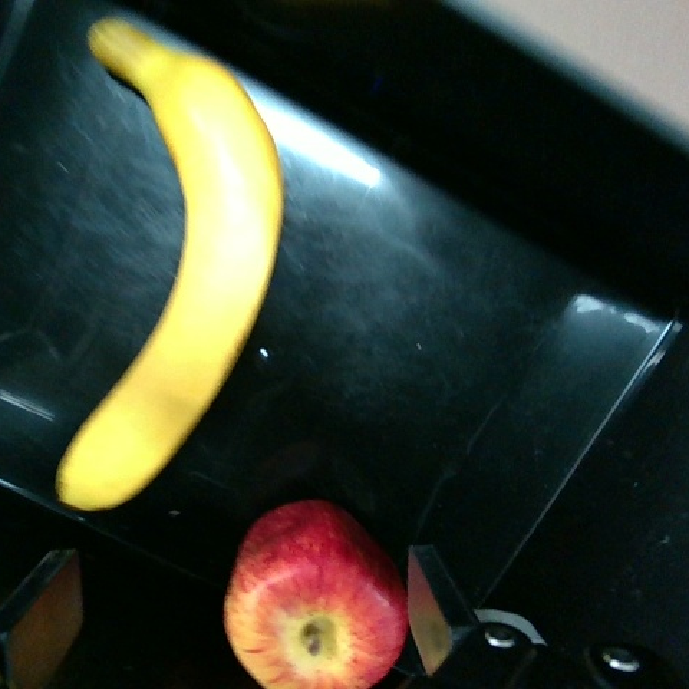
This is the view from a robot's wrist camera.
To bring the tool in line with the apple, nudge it right.
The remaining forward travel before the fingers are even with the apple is 31 mm.
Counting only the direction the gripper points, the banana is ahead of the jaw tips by 37 mm.
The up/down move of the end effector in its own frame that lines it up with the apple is 30 mm down.
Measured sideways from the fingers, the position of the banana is 12 mm to the left.
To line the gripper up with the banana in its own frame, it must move 131 mm up.
